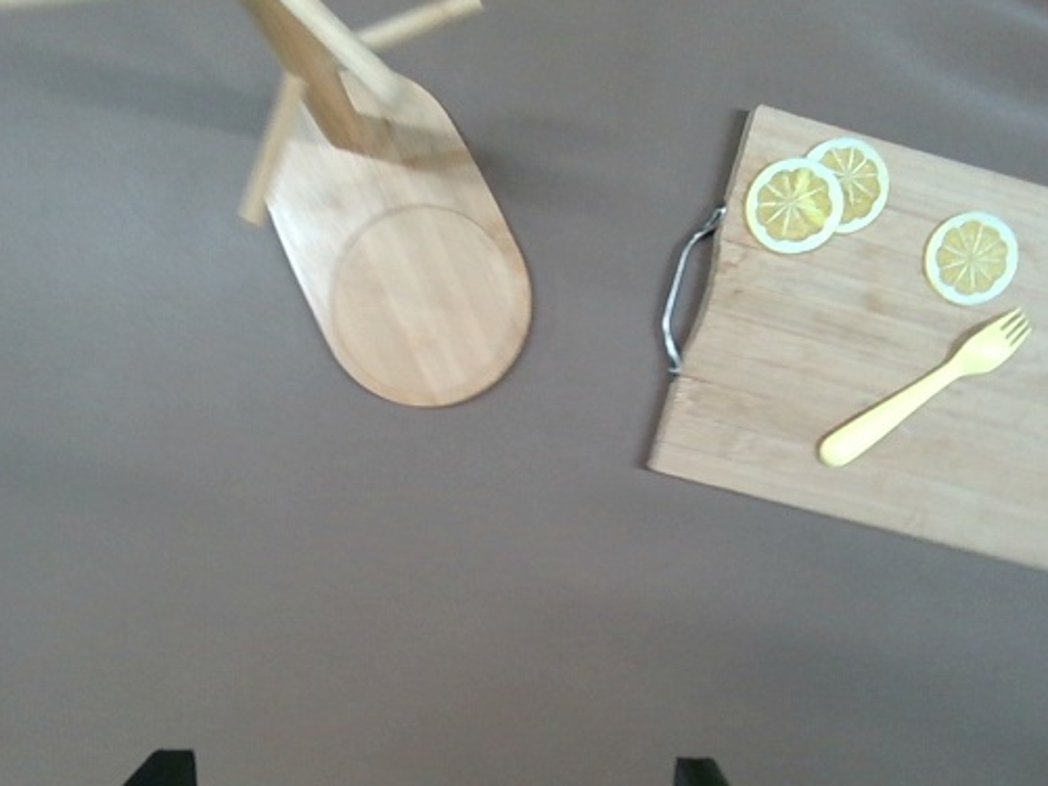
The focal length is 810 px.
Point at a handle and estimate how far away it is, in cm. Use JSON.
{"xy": [860, 433], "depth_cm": 53.4}
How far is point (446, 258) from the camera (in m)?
0.52
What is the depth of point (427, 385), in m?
0.54
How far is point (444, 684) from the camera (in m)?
0.58
